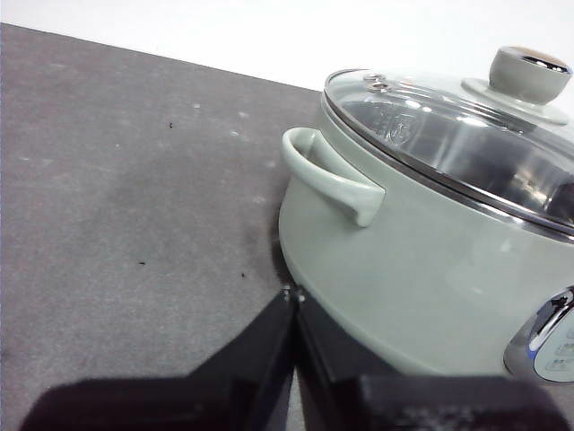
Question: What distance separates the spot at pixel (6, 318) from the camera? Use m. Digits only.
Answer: 0.233

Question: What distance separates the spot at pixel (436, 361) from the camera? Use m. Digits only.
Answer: 0.233

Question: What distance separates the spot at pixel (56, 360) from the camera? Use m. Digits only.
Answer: 0.221

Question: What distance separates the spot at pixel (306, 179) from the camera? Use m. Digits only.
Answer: 0.216

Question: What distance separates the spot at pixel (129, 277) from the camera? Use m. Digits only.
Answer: 0.280

